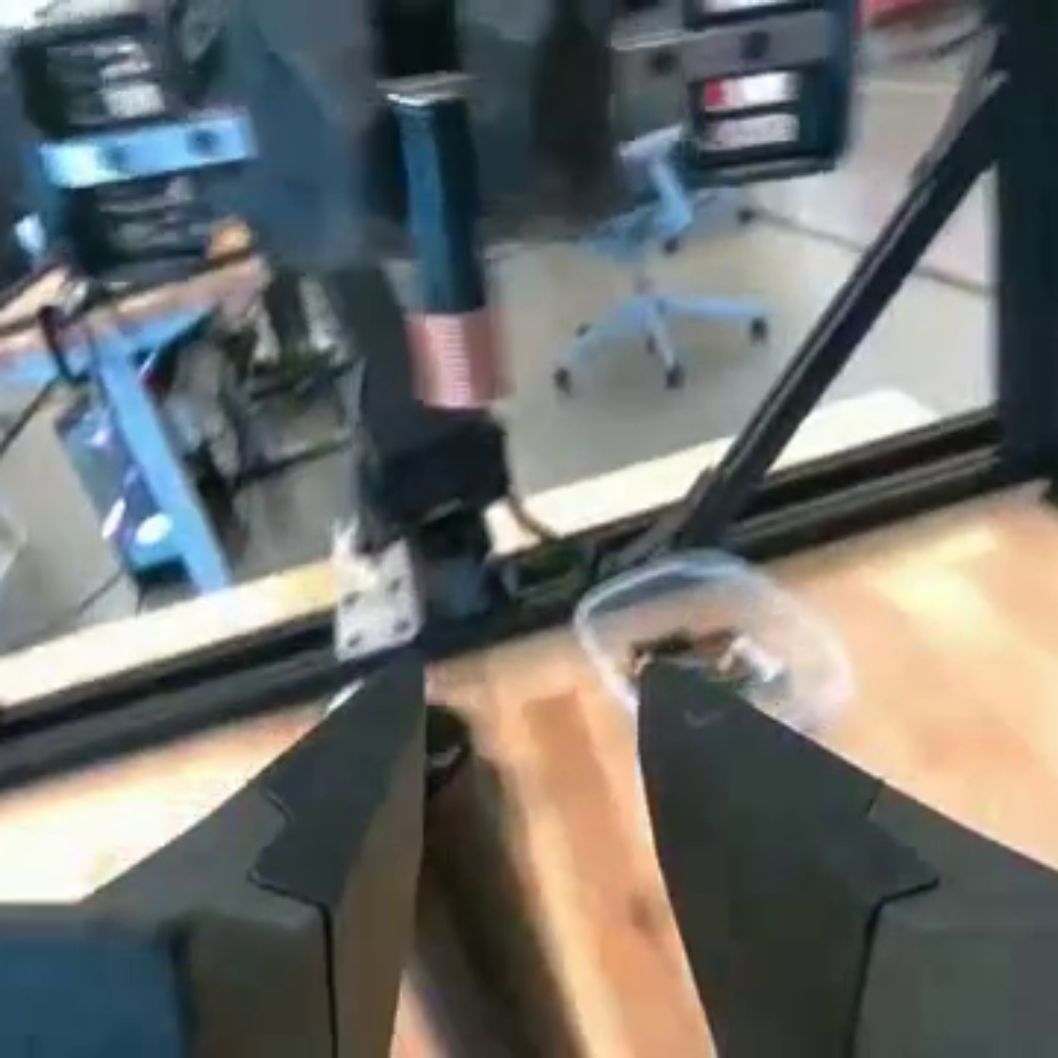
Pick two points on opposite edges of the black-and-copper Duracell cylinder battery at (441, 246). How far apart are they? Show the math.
True size: about 6.2 cm
Opposite edges: (420, 89), (464, 406)
Size in pixels = sqrt((464 - 420)^2 + (406 - 89)^2) = 320 px
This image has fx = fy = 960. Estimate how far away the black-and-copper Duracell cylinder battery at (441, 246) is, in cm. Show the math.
Depth = focal length * true size / size in pixels = 960 * 6.2 / 320 = 18.6 cm
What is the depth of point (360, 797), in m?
0.071
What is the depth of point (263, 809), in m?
0.070
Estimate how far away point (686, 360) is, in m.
2.804
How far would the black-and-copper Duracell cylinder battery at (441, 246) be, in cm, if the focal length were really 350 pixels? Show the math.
Depth = focal length * true size / size in pixels = 350 * 6.2 / 320 = 6.8 cm
